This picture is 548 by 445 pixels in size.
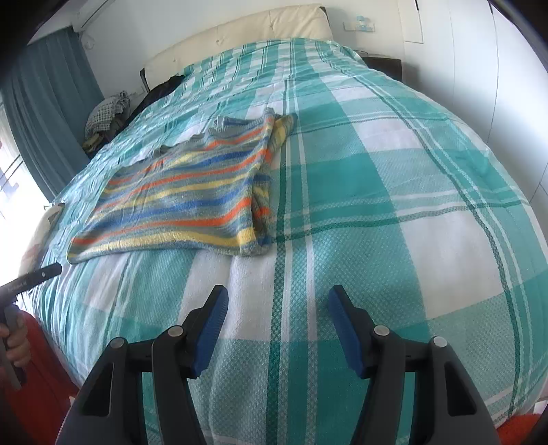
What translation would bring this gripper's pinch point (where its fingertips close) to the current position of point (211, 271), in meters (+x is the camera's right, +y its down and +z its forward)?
(-0.053, -0.007, 0.034)

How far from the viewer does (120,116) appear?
1545 mm

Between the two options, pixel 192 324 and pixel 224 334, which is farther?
pixel 224 334

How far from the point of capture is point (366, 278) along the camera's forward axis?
12.9 centimetres

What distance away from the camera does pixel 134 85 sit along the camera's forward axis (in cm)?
141.7

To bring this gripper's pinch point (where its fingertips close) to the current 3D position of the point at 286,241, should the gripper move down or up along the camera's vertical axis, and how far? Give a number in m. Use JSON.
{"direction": "up", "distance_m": 0.031}

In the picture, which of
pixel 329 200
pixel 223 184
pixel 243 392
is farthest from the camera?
pixel 223 184

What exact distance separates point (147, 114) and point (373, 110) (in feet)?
5.285

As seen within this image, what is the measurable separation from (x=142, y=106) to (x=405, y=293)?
205.5 centimetres

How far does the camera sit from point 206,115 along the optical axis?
43.6 centimetres

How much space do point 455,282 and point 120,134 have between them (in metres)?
1.812

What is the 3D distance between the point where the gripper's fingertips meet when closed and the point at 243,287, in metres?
0.031

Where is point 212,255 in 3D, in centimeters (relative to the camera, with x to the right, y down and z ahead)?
(-5.4, 1.7, 17.4)

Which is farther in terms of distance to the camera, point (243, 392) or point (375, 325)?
point (243, 392)

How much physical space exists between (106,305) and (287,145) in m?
0.292

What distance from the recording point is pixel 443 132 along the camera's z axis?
192 millimetres

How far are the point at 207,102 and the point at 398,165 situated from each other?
736mm

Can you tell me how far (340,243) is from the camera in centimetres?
15.0

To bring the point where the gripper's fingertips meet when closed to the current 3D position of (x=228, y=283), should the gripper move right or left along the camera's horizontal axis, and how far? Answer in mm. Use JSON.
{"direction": "left", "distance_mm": 37}

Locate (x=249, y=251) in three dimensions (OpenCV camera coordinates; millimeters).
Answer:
(-21, 12, 161)

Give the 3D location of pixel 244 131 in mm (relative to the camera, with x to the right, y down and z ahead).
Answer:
(-50, -162, 300)

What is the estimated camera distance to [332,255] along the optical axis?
0.476 feet

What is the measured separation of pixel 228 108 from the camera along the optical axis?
0.428 m

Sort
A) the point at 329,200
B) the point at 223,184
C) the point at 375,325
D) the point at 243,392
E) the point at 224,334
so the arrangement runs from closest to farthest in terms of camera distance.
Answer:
the point at 375,325 → the point at 243,392 → the point at 224,334 → the point at 329,200 → the point at 223,184

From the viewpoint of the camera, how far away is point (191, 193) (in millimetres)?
232

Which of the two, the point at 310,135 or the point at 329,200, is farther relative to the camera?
the point at 310,135

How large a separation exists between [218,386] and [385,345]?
0.106 meters
